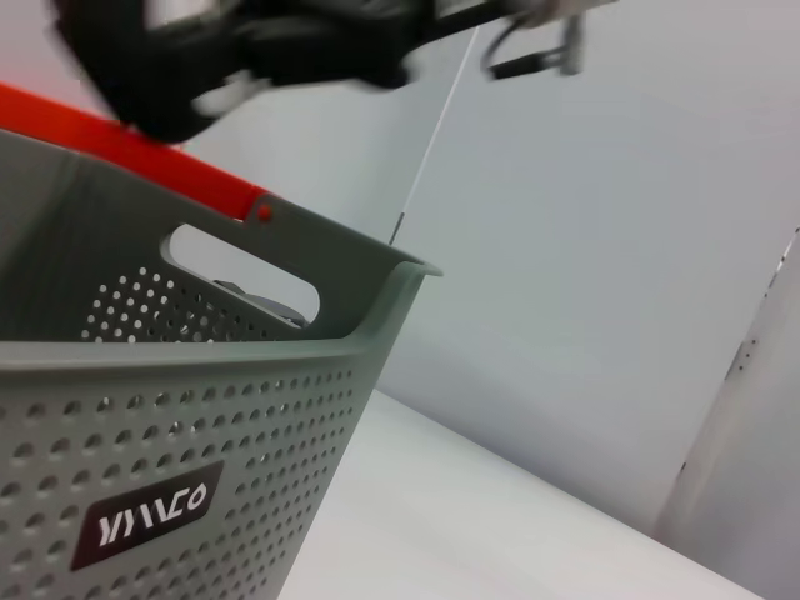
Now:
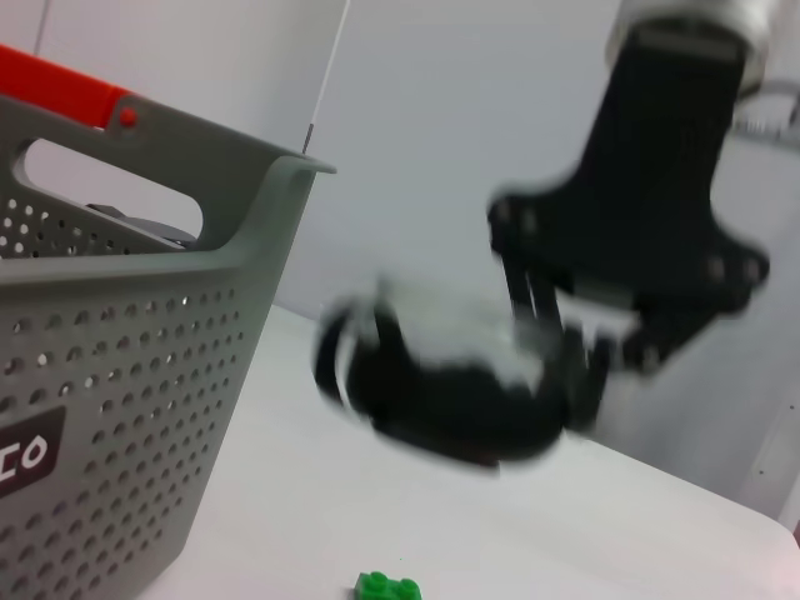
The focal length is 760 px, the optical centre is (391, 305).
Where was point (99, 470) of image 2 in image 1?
[235, 517]
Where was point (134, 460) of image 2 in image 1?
[260, 512]
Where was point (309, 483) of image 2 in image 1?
[384, 552]
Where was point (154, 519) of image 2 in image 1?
[263, 567]
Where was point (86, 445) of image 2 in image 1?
[231, 495]
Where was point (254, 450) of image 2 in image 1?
[334, 515]
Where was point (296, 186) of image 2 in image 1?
[411, 288]
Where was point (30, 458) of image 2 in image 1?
[193, 501]
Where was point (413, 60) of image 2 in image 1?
[502, 161]
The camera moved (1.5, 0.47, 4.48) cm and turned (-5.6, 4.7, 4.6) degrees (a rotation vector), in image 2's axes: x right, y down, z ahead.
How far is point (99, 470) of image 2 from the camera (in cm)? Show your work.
Match in image 1: (235, 517)
Lens distortion: small
Without the rotation = (235, 517) rotated by (5.6, -4.7, -4.6) degrees = (188, 456)
Disparity in x = 188 − 99 = 89 px
Pixels from centre = 188 − 391 = -203 px
Depth = (focal length × move right − pixels from centre × move ahead) ÷ disparity = (760 × 1.5 − (-203) × 4.48) ÷ 89 = (1140 − (-909.44)) ÷ 89 = 2049.44 ÷ 89 = 23.0 cm
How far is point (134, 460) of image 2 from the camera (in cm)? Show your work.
Match in image 1: (260, 512)
Lens distortion: small
Without the rotation = (260, 512) rotated by (5.6, -4.7, -4.6) degrees = (213, 449)
Disparity in x = 213 − 134 = 79 px
Pixels from centre = 213 − 391 = -178 px
Depth = (focal length × move right − pixels from centre × move ahead) ÷ disparity = (760 × 1.5 − (-178) × 4.48) ÷ 79 = (1140 − (-797.44)) ÷ 79 = 1937.44 ÷ 79 = 24.5 cm
